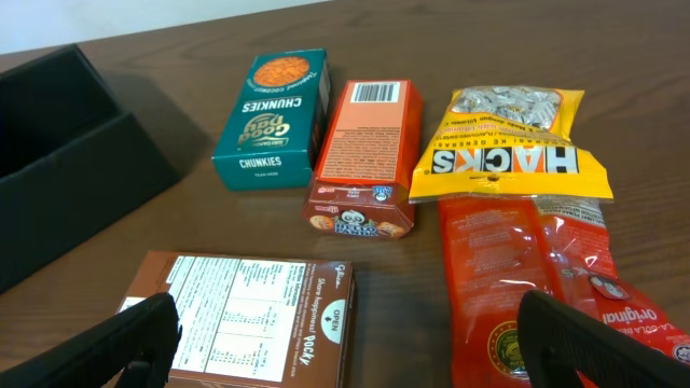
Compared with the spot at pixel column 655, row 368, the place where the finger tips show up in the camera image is higher.
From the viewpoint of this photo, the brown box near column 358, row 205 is 23.2cm away.
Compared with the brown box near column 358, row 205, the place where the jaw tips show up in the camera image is lower.
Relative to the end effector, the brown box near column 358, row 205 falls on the right.
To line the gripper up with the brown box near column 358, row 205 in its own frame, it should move 1.0cm right and 3.3cm down.
